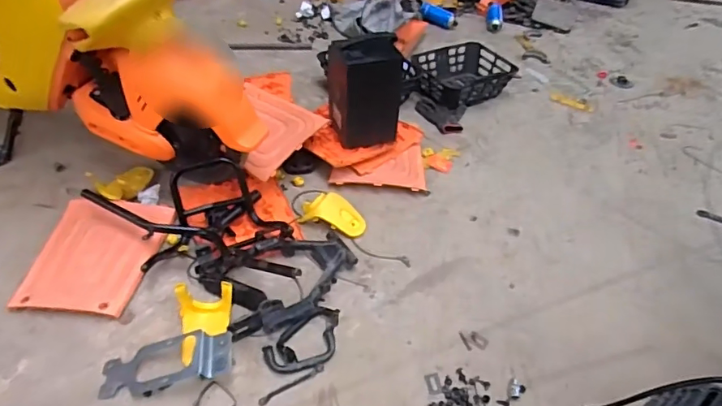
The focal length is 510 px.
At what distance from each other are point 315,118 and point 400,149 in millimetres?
263

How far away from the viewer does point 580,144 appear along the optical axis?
5.409ft

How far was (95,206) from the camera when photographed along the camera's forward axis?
1.270 m

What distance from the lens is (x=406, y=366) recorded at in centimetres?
104.4

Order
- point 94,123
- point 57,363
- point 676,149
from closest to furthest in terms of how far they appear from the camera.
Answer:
point 57,363 → point 94,123 → point 676,149

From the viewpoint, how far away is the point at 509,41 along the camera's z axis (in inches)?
83.50

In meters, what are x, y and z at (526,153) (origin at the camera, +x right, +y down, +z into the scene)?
(0.518, -0.157, 1.612)

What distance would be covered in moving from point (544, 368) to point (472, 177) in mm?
590

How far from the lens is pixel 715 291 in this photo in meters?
1.175

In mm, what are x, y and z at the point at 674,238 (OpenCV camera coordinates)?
(809, 91, 1324)

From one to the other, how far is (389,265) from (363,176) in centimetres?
30.3

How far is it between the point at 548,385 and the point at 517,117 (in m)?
0.979

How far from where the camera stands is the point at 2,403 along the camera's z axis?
3.097ft

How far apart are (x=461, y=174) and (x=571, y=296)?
46.8cm

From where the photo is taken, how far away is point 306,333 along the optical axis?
41.91 inches

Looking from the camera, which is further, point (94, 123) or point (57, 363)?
point (94, 123)

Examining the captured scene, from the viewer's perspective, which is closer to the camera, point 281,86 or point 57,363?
point 57,363

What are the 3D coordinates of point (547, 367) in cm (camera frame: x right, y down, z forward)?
(38.3, 33.7, 105.3)

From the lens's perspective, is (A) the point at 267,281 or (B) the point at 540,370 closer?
(B) the point at 540,370

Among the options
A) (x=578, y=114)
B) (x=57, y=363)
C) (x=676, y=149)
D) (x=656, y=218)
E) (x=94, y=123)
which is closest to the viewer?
(x=57, y=363)

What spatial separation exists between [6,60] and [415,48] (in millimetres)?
1415

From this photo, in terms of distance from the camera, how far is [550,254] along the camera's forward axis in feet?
4.196

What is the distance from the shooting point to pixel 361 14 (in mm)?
2119
